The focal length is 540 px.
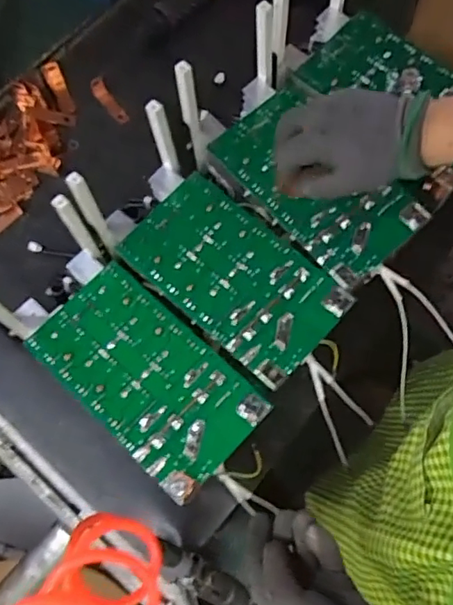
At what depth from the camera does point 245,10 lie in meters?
0.872

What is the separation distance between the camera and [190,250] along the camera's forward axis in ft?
1.858

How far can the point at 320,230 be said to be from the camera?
1.852 ft

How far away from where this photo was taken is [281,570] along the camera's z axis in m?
0.424

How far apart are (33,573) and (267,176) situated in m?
0.525

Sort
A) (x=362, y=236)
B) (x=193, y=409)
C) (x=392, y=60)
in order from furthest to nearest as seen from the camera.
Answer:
(x=392, y=60) > (x=362, y=236) > (x=193, y=409)

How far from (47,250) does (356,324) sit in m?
0.794

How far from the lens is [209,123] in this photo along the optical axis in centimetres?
62.2

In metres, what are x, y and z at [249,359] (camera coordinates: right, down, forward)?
(0.022, 0.056, 0.521)

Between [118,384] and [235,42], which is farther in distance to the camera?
[235,42]

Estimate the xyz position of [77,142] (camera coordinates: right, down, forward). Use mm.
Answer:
(-210, -224, 780)

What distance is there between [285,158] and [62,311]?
26.4 cm

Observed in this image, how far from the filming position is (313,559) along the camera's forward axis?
0.436m

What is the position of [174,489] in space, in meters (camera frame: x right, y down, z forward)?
(-0.047, 0.168, 0.471)

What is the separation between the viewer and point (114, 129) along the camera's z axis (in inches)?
31.69

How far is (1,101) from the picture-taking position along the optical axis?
799 millimetres

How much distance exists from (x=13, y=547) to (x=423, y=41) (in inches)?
60.98

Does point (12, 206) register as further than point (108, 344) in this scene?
Yes

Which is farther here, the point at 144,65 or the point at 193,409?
the point at 144,65

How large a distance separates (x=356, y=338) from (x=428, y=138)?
2.936 ft

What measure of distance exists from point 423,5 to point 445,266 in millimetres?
646

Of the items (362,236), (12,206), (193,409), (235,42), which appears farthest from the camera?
(235,42)

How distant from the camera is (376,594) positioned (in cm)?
50.8
